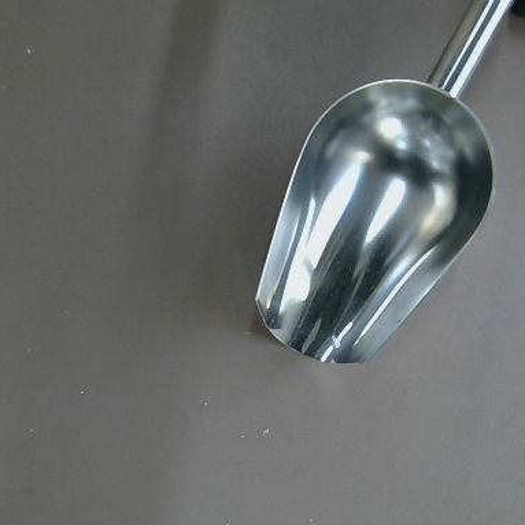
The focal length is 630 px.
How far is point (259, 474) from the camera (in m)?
0.347
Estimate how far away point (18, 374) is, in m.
0.343
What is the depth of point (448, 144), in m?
0.323
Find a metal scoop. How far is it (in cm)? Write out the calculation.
Pixel: (376, 220)
Edge pixels: (324, 361), (442, 54)
Size in pixels = √((442 − 324)² + (361 − 54)²) = 329 px
Real size ≈ 16.8 cm
Depth = focal length × real size / size in pixels = 630 × 16.8 / 329 = 32.2 cm
